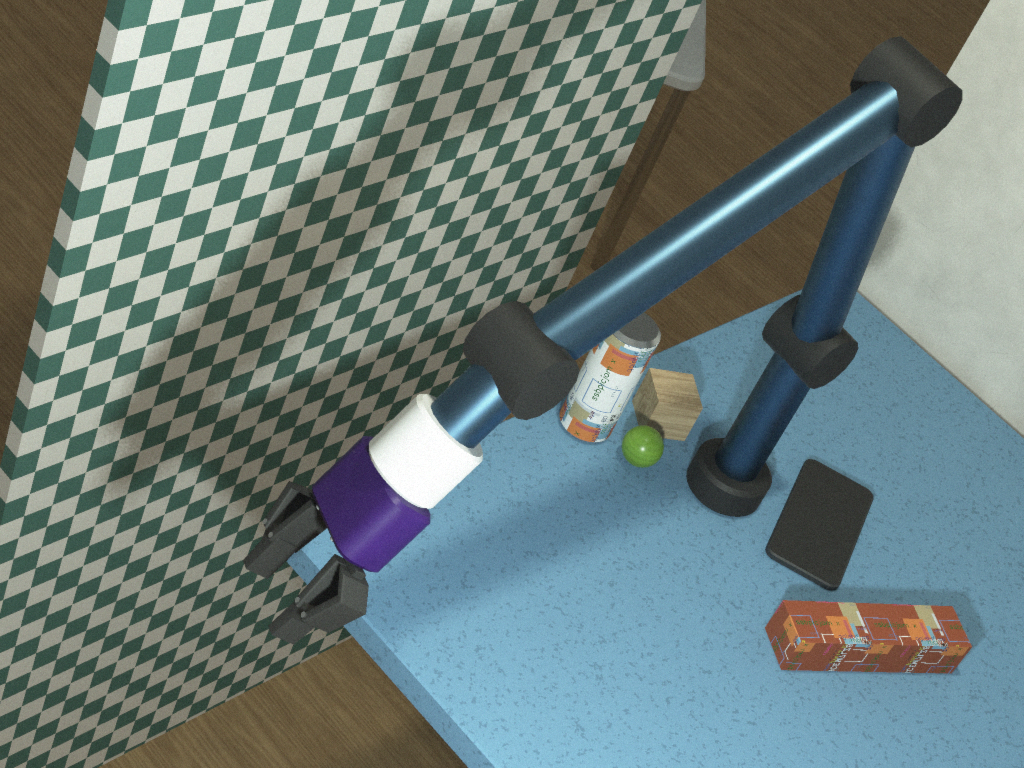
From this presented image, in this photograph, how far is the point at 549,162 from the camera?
2.210 meters

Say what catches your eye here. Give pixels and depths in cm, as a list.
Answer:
- phone (820, 524): 182.9 cm
- box (867, 637): 168.9 cm

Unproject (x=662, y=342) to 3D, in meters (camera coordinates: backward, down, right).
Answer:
(-3.555, -0.077, 0.279)

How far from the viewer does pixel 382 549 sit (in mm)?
1384

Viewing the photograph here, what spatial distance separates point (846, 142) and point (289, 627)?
546 mm

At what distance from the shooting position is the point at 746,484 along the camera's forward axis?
5.881ft

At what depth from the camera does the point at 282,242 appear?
6.347ft

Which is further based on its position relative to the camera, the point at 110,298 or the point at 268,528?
the point at 110,298

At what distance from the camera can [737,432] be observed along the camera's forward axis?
1768 mm

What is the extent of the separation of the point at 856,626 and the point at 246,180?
0.698m

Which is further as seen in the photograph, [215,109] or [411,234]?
[411,234]

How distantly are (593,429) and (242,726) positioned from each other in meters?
1.033

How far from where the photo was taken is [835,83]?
4.482 m

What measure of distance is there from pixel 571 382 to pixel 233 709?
1.412m

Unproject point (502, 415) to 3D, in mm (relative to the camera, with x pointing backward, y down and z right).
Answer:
(-1370, 22, -7)

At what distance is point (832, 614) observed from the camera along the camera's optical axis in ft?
5.562

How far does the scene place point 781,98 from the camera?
4348mm

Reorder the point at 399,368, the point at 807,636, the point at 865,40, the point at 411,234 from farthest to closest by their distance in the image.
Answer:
1. the point at 865,40
2. the point at 399,368
3. the point at 411,234
4. the point at 807,636
